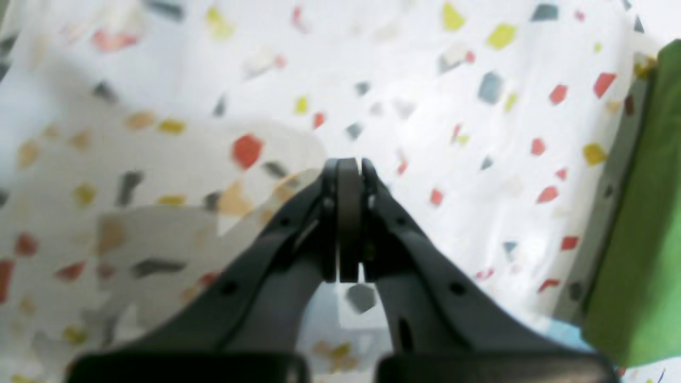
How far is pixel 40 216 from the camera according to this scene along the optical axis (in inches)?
4.39

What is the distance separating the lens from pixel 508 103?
13.4 centimetres

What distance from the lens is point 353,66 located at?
0.412 ft

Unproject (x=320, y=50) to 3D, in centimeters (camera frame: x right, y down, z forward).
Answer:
(-1.1, -6.2, 12.4)

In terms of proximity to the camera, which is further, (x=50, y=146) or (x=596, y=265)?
(x=596, y=265)

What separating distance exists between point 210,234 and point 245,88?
2.52 inches

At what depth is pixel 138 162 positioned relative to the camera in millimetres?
118

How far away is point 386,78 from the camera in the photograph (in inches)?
5.02

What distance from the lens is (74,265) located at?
0.12 meters

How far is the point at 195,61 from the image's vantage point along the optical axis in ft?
0.39

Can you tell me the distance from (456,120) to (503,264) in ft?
0.24

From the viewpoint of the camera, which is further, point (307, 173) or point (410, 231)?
point (307, 173)

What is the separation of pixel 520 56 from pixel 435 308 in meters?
0.13

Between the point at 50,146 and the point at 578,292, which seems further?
the point at 578,292

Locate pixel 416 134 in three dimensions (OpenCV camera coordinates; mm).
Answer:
(32, -27, 131)

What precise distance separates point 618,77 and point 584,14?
0.04 m

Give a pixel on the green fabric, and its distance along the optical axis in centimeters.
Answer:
(638, 239), 13.2 centimeters

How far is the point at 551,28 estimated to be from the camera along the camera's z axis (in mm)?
133
